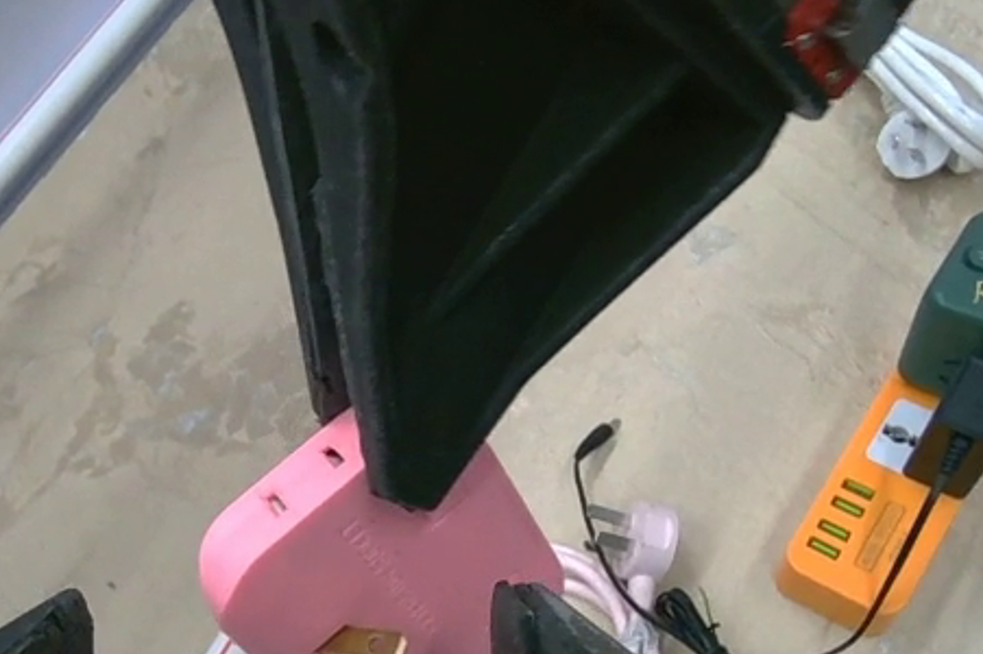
**Would the brass prong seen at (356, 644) lead if the orange plastic power strip and the brass prong got reeled in toward the camera together?**
Yes.

**Scanning the image from left to right, is the brass prong passed before the orange plastic power strip?**
Yes.

**Is the statement 'the orange plastic power strip is to the left of the gripper, as the camera sees it' true or false?**
False.

**A laser rangefinder at the camera fires one pulse that strikes both the orange plastic power strip and the pink plug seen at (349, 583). Does the reflection off the orange plastic power strip come back later?**
Yes.

